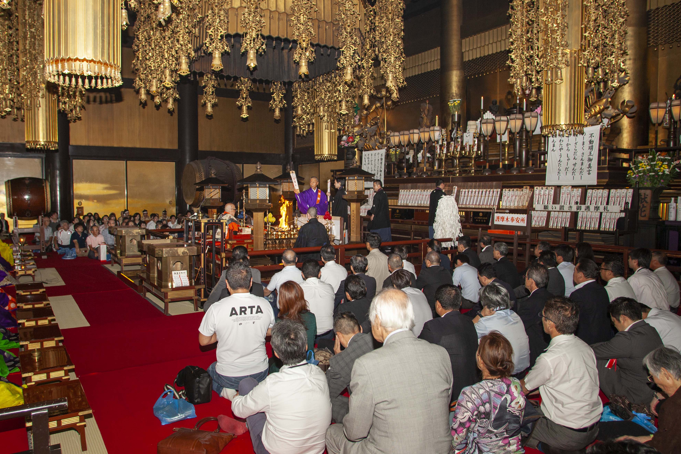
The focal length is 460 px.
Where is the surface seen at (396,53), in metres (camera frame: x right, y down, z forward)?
(0.78, -2.50, 6.66)

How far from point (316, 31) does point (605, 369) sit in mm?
4965

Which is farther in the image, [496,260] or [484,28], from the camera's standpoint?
[484,28]

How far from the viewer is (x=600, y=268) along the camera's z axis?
19.9ft

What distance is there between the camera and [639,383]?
3027 mm

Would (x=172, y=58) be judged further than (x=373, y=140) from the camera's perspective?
No

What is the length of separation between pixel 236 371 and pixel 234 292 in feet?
1.80

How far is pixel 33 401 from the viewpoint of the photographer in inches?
104

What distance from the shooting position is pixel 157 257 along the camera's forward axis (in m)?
6.46

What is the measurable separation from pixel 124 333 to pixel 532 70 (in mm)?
5880

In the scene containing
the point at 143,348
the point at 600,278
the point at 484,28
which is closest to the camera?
the point at 143,348

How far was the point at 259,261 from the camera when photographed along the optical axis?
689cm

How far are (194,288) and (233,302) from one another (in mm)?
3431

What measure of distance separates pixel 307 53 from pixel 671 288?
4881 mm

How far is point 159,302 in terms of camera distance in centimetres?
661

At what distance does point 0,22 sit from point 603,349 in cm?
839

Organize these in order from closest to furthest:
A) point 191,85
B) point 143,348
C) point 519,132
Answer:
point 143,348 → point 519,132 → point 191,85

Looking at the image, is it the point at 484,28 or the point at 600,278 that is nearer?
the point at 600,278

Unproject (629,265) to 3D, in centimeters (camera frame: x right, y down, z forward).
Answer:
(355, 48, 593)

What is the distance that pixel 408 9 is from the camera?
13.8 meters

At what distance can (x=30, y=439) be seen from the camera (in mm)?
2213

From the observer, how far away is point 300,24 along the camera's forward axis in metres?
5.69

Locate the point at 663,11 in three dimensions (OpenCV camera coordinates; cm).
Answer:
(618, -416, 928)
